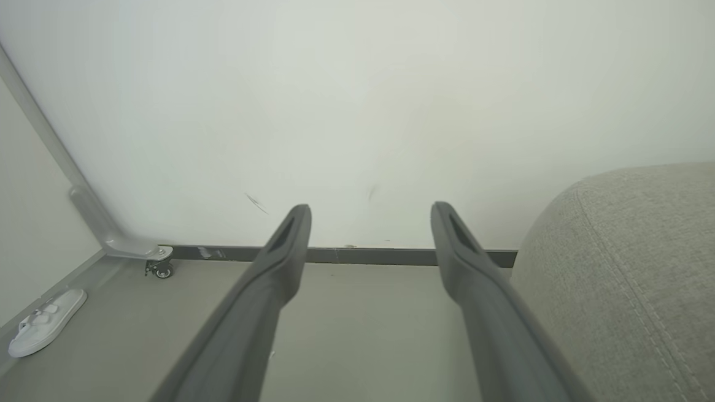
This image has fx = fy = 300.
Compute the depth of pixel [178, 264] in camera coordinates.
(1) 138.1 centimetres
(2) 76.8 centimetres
2
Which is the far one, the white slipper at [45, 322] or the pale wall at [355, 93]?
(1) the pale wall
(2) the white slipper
2
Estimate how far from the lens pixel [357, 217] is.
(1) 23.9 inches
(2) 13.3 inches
1
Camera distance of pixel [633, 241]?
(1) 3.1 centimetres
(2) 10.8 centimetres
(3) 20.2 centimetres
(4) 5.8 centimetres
3
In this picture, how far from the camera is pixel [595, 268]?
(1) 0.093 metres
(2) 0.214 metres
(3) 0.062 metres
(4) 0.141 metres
2
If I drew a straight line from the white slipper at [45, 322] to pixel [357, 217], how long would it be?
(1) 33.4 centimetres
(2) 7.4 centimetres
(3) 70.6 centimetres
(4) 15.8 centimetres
3
